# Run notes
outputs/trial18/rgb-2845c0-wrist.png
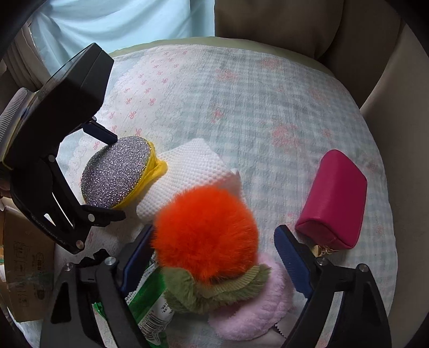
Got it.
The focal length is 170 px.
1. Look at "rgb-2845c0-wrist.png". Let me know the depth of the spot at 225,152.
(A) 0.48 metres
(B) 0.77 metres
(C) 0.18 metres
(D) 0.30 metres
C
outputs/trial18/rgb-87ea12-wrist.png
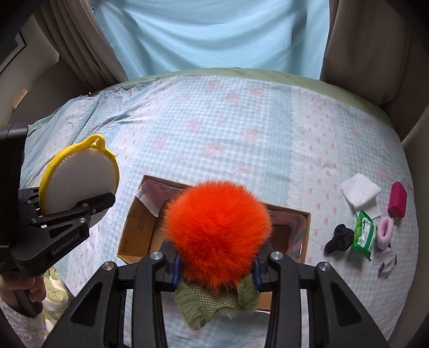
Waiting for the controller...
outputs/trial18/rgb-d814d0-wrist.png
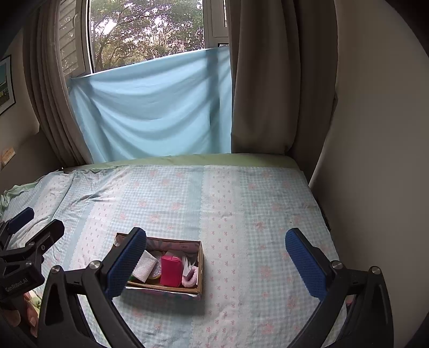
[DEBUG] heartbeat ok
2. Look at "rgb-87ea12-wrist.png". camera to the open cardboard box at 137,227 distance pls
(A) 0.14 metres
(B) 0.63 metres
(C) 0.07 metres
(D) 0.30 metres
D
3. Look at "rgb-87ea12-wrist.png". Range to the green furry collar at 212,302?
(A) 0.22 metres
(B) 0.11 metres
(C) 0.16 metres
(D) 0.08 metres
D
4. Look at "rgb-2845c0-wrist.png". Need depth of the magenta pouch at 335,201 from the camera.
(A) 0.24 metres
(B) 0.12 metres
B
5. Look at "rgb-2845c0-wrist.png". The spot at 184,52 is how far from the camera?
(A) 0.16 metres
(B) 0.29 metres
B
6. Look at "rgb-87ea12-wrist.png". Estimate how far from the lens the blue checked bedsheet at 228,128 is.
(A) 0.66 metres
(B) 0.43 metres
B
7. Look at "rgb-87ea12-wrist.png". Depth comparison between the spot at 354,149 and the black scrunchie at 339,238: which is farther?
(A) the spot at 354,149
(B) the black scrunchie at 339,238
A
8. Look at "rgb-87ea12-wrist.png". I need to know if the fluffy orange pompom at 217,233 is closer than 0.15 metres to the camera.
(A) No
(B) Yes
B
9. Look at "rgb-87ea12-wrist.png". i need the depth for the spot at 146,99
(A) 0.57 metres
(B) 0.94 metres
A
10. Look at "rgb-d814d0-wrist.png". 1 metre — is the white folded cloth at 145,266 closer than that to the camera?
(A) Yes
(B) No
A
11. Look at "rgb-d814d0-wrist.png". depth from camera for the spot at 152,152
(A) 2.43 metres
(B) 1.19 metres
B
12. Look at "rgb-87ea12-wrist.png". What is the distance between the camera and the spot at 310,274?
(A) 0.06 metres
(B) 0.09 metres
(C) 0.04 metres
A
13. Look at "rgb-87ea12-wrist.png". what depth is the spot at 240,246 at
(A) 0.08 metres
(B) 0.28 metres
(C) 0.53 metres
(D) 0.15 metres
A
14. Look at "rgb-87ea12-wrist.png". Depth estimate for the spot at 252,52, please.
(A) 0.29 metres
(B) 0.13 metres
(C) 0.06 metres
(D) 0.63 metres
D
